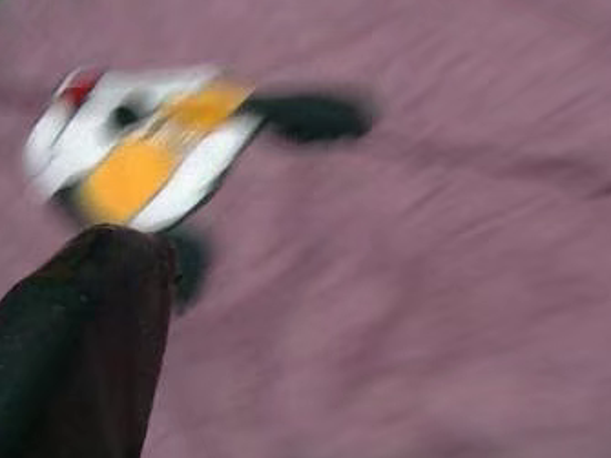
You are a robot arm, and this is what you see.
Judging by eye, the spot at <278, 192> is 24.7 centimeters from the camera.
Between the spot at <559, 20> and the spot at <312, 296>, the distance is 14.4 centimeters.
The spot at <431, 265> and the spot at <411, 46> sit about 10.9 centimeters from each other.
Comparing how far the spot at <559, 20> and the spot at <312, 296> are from the camera, the nearer is the spot at <312, 296>.
